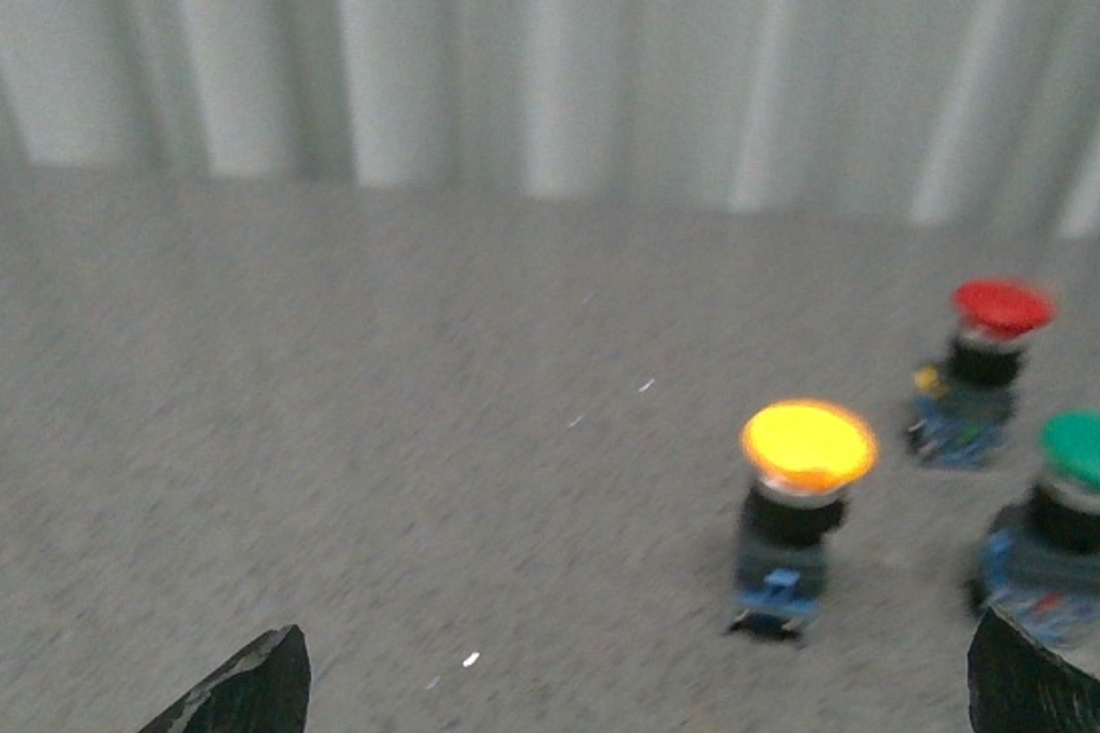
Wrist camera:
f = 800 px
**Question:** Can you confirm whether the red-capped button is wider than 20 mm?
**Answer:** Yep

**Question:** To place the red-capped button at the horizontal centre of the image, should we move it left or right?
**Answer:** Left

